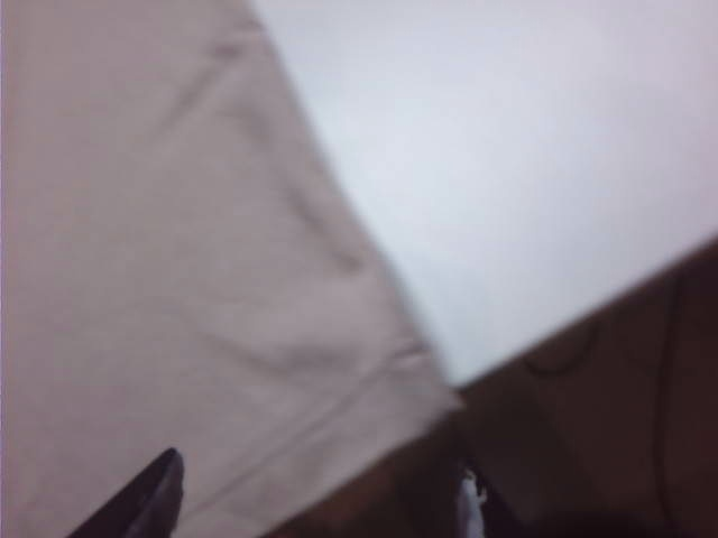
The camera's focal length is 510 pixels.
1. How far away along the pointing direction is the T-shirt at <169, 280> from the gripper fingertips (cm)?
11.8 cm
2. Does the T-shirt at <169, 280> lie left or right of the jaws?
Left
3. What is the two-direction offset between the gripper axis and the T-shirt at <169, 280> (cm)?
Left: 7.7 cm, down: 3.7 cm
